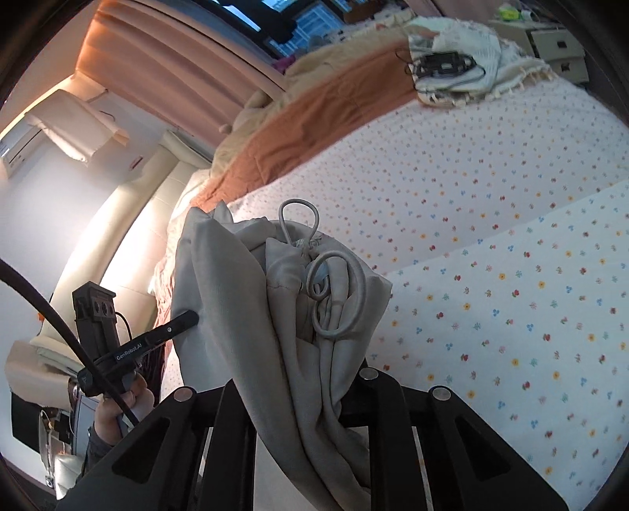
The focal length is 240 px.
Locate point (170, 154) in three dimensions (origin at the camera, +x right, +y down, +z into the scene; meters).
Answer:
(-1.152, -0.947, 1.647)

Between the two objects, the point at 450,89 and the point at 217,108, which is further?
the point at 217,108

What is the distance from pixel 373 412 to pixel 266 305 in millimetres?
50

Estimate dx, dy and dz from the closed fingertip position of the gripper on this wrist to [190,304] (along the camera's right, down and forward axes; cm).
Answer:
(-9.6, -0.7, 4.9)

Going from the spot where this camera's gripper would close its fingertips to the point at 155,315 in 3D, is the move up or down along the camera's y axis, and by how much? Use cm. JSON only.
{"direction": "down", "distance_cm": 25.2}

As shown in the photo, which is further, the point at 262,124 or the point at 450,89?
the point at 262,124

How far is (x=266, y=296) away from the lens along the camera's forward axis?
0.265 ft

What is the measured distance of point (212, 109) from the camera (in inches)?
51.60

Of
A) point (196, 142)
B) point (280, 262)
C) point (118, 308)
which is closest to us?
point (280, 262)

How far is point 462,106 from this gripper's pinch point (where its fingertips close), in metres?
0.439

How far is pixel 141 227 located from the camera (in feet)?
4.472

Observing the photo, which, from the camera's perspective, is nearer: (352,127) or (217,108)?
(352,127)

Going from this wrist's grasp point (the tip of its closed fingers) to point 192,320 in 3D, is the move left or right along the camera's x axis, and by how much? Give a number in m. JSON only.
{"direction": "left", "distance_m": 0.093}

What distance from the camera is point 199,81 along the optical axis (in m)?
1.100

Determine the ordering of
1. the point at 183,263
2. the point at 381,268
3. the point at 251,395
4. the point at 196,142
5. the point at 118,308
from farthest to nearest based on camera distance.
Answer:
the point at 196,142 > the point at 118,308 > the point at 381,268 > the point at 183,263 > the point at 251,395

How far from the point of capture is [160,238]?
1.428 metres

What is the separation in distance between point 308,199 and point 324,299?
0.436m

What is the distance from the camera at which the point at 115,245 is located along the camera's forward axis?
119.0 cm

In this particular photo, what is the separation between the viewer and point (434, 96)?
0.355 metres

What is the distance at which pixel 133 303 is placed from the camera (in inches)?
46.41

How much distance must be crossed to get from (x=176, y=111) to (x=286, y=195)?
1465 millimetres

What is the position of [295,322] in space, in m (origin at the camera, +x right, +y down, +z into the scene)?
(-0.005, 0.019, 0.084)

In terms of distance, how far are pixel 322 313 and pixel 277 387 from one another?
3.0 cm

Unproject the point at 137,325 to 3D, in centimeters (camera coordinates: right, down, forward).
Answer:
(-101.5, 33.9, 115.9)

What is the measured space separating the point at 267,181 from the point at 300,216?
1.333 ft

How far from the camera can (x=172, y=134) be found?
145.6cm
